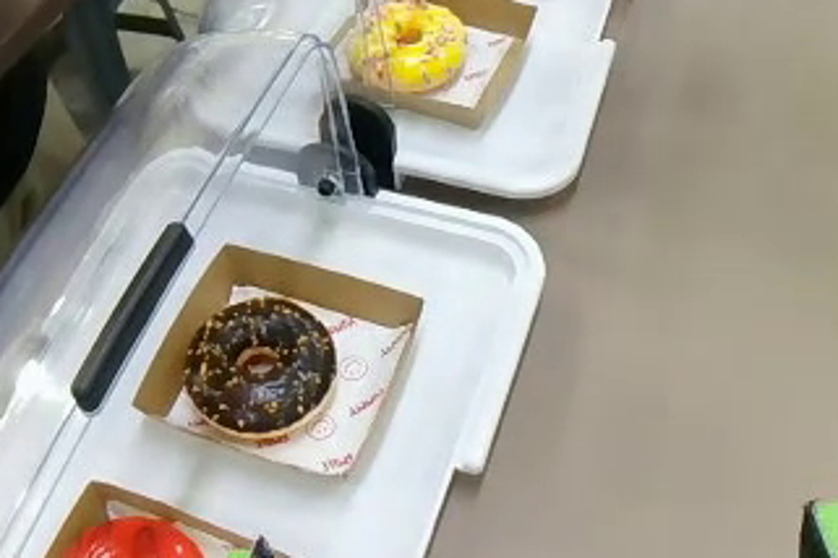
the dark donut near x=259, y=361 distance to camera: 56 cm.
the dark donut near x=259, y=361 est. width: 9 cm.
